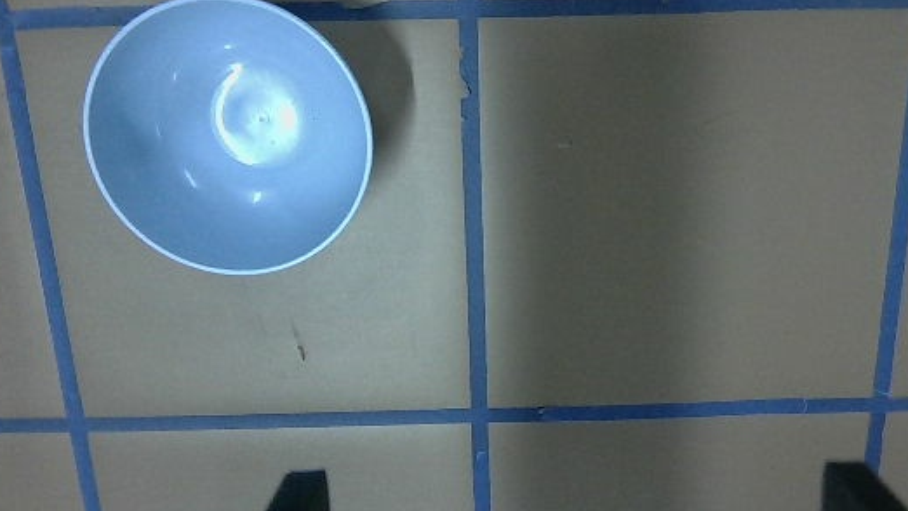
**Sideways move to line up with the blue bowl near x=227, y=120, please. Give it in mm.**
164 mm left to line up with the blue bowl near x=227, y=120.

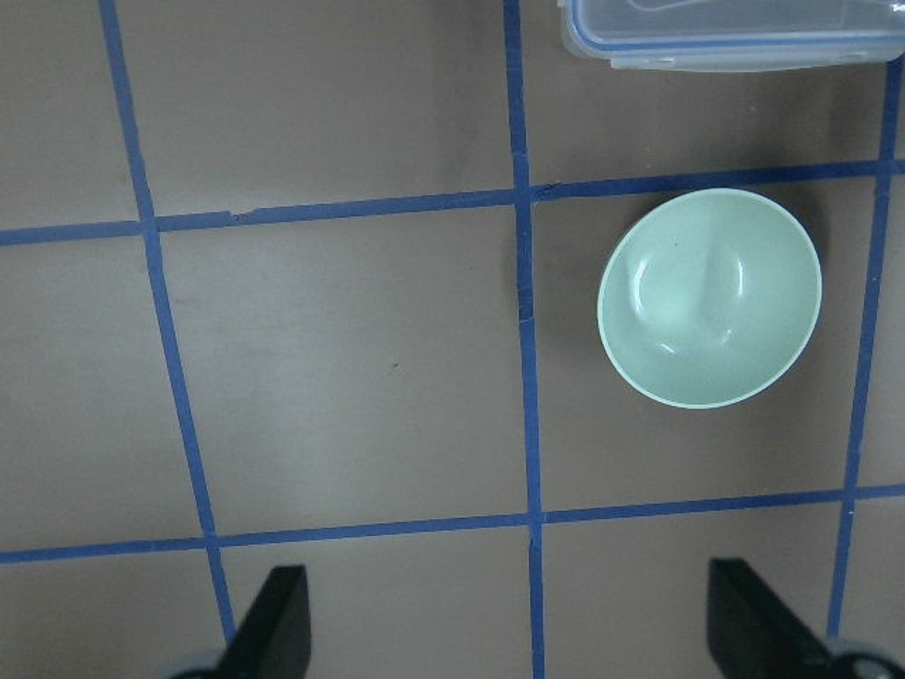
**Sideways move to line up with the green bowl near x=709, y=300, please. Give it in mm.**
159 mm right to line up with the green bowl near x=709, y=300.

